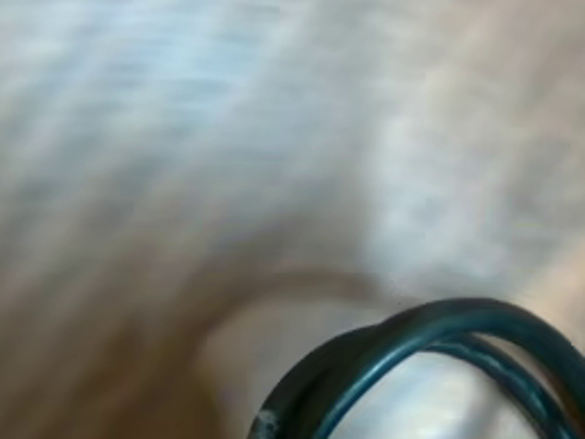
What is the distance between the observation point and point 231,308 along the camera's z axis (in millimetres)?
112

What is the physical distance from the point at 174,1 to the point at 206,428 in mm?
64

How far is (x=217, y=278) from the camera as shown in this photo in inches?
4.39

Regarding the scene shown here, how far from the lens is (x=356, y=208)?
0.12 m

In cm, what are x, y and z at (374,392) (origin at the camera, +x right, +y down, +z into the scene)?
(1.3, 2.7, 11.4)

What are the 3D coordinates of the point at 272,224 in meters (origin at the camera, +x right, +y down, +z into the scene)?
(-0.003, 0.001, 0.113)

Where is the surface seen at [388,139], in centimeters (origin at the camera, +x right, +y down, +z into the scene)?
(1.5, -1.2, 11.5)

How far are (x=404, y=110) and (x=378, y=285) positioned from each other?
0.03 meters

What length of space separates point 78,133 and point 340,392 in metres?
0.05

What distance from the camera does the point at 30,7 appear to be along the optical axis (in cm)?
10.8

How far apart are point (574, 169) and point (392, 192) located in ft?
0.10

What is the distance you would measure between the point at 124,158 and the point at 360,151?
36 mm

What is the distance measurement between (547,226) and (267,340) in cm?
4.8

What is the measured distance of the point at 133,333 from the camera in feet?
0.36

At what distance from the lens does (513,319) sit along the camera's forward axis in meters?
0.11

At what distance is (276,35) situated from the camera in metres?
0.11

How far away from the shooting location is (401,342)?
10.7cm

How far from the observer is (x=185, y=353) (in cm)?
11.1
